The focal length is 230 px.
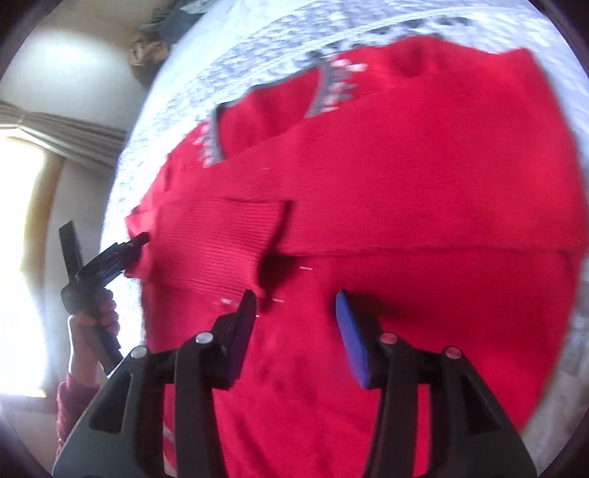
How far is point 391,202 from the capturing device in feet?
0.364

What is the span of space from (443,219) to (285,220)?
0.318 ft

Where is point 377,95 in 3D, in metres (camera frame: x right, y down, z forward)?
(0.055, -0.098, 0.120)

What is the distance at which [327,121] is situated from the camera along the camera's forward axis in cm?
14.1

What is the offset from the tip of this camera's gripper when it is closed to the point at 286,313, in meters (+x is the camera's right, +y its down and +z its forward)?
(-0.007, 0.012, 0.017)

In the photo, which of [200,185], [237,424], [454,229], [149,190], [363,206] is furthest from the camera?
[149,190]

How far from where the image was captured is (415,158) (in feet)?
0.338

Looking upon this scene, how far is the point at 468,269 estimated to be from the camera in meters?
0.089

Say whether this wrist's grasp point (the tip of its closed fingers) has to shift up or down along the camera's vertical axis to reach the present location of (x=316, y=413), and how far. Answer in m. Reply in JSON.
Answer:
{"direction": "down", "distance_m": 0.078}

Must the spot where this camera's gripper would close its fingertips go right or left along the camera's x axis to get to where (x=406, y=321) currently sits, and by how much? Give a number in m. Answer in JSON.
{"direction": "right", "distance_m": 0.059}

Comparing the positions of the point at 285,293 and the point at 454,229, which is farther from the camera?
the point at 285,293

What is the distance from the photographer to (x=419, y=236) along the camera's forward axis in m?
0.103

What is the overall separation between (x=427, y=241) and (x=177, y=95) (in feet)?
1.790

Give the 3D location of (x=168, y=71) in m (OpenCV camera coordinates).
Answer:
(-0.467, -0.622, 0.540)

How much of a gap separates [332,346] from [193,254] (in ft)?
0.436

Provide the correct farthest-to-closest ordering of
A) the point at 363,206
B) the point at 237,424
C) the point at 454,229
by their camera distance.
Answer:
the point at 237,424 > the point at 363,206 > the point at 454,229

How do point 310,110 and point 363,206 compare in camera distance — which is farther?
point 310,110

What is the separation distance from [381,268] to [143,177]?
483 mm

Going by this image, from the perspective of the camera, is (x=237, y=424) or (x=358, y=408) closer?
(x=358, y=408)

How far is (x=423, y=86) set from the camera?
0.098 m

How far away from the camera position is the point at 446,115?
0.295 ft

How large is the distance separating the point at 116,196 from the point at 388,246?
76.8cm

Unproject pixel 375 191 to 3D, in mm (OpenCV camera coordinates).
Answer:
(44, -28, 116)

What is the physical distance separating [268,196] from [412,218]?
0.098m

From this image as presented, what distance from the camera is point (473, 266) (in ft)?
0.286

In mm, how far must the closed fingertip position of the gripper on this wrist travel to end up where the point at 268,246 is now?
44

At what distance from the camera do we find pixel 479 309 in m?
0.081
